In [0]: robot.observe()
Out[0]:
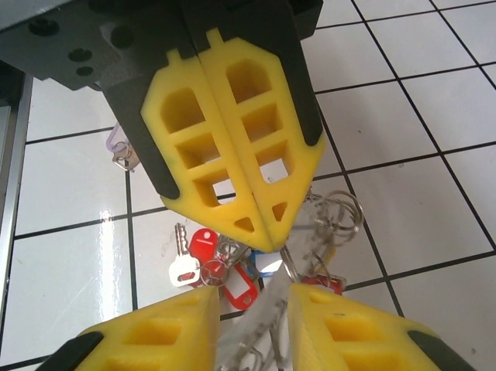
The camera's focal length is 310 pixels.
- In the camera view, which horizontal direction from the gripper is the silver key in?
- Left
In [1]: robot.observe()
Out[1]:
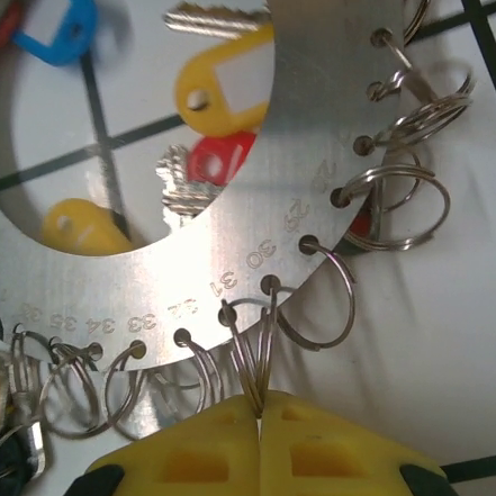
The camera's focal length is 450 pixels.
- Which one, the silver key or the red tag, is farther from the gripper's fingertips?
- The silver key
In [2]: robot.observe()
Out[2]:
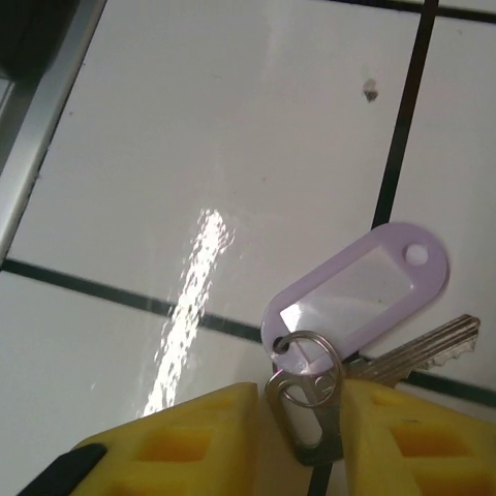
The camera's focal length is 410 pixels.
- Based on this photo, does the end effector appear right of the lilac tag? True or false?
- False
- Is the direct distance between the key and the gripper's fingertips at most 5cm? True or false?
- True
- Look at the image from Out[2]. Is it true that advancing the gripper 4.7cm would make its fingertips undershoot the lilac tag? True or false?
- False
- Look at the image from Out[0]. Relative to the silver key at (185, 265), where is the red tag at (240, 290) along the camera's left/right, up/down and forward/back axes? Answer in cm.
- Right: 4.6cm, down: 1.6cm, back: 1.5cm
